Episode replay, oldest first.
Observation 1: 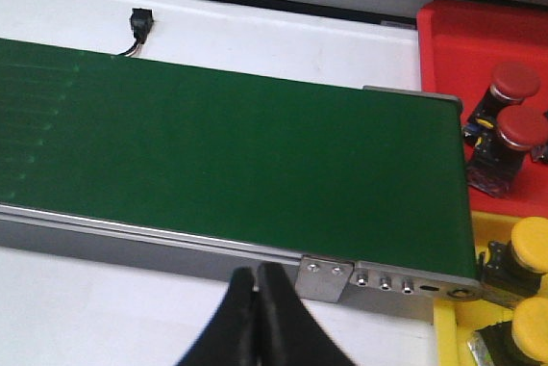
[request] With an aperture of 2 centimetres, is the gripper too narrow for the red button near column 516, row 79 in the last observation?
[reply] yes
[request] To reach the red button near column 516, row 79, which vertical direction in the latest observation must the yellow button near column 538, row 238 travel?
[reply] up
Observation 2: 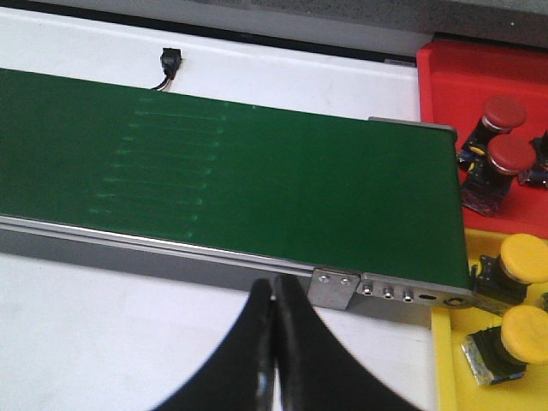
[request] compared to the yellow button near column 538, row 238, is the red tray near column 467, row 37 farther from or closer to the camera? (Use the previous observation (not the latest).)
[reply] farther
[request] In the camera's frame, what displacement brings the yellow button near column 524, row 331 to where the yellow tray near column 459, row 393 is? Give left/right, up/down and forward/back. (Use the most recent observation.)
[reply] left 2.0 centimetres, down 6.1 centimetres and forward 4.7 centimetres
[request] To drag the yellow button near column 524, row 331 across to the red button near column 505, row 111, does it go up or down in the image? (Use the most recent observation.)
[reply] up
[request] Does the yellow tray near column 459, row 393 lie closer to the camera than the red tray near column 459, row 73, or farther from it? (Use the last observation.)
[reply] closer
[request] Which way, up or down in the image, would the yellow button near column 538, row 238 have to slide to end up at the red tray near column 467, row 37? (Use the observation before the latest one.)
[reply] up
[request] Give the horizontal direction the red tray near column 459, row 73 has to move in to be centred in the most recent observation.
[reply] left
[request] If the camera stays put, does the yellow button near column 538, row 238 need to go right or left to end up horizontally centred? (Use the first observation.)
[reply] left
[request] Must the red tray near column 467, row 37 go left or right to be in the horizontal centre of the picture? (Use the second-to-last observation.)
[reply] left
